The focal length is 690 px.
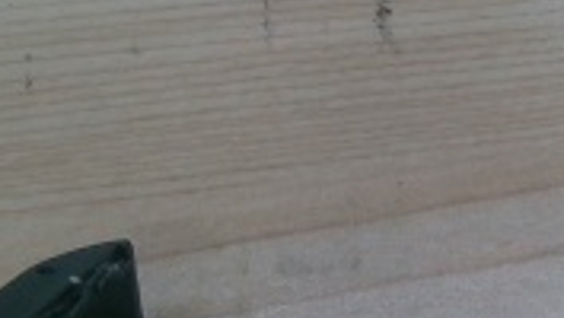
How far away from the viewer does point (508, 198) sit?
0.10 meters

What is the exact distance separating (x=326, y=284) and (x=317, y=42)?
0.05 m

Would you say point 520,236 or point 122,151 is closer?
point 520,236

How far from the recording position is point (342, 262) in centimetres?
10.5

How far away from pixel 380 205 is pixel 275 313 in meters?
0.02

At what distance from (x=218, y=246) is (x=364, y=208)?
0.077 feet

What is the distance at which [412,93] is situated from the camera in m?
0.12

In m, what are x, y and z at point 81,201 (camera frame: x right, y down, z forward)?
(-0.032, 0.007, 0.119)

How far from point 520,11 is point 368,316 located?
65 millimetres

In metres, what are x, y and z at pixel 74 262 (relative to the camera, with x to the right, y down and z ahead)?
(-0.023, 0.012, 0.082)

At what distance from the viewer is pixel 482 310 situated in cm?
9.7

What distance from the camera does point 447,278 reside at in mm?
100

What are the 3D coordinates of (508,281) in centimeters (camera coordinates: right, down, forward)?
(3.4, 1.8, 9.8)

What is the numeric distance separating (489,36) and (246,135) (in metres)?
0.05

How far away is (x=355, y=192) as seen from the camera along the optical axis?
111 millimetres

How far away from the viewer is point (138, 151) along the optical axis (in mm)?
123

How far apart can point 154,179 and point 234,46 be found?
0.03 meters

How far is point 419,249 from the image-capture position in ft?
0.34

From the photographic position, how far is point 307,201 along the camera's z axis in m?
0.11

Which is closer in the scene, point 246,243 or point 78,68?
point 246,243
